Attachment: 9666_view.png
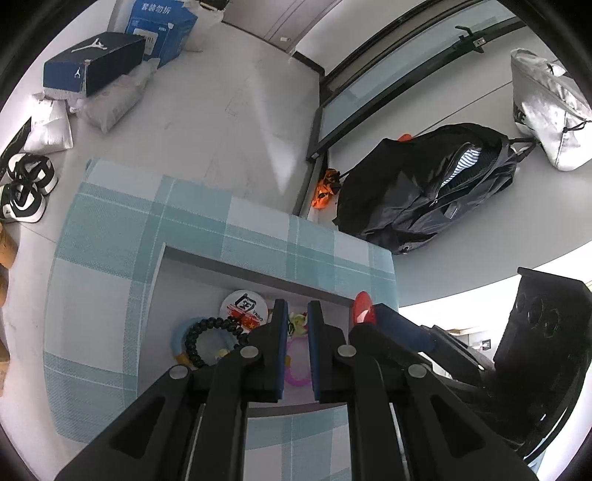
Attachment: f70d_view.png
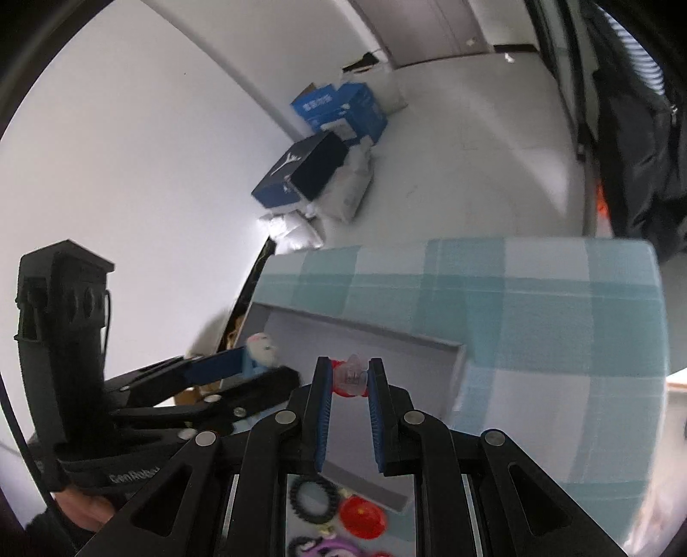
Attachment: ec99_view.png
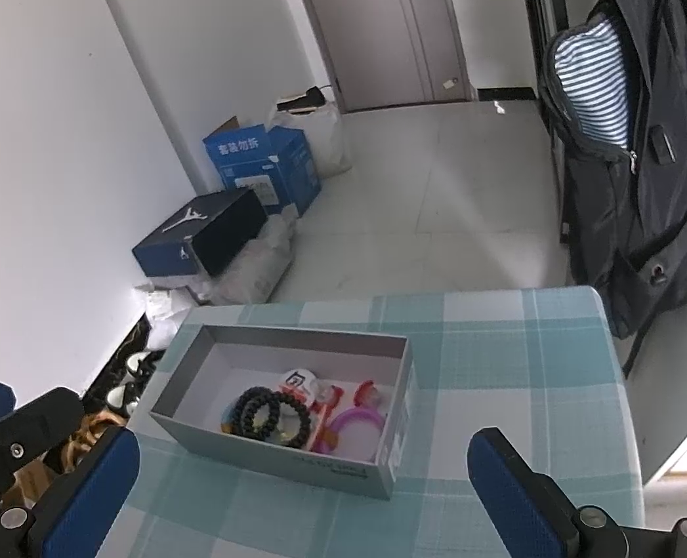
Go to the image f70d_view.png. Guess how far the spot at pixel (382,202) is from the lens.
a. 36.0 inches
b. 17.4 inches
a
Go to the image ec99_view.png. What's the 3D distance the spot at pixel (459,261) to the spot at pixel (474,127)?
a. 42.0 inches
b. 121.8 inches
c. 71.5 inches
a
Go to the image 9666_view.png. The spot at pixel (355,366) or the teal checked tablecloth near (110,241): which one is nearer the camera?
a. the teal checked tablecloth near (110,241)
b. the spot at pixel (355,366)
b
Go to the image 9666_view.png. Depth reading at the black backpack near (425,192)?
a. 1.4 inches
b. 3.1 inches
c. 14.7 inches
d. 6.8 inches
c
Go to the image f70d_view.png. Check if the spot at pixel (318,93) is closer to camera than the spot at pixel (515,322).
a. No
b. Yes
a
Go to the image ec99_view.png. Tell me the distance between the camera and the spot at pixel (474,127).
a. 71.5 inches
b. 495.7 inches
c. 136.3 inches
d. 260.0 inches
a
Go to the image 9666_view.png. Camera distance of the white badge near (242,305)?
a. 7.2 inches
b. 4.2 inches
a
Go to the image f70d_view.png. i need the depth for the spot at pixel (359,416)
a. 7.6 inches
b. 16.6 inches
a
